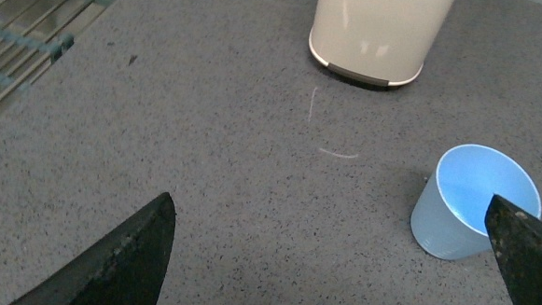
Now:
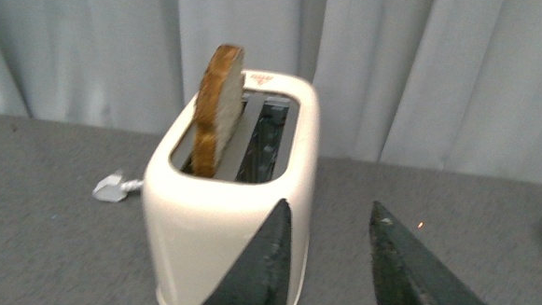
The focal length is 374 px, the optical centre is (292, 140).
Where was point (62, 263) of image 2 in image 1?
[227, 20]
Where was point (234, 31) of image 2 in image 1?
out of view
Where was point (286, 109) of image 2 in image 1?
out of view
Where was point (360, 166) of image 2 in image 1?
out of view
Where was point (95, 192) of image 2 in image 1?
out of view
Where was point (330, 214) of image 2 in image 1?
[446, 24]
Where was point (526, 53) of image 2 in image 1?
out of view
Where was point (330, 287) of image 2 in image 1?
[442, 73]
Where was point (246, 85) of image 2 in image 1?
out of view
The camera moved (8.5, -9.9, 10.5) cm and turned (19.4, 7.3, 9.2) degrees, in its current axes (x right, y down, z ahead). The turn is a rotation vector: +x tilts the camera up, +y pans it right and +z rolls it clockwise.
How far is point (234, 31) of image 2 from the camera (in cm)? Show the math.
Same point in image 1: out of view, so can't triangulate
Depth by eye ≈ 49.8 cm
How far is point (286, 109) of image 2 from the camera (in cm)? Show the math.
Same point in image 1: out of view, so can't triangulate
Depth by eye ≈ 36.9 cm
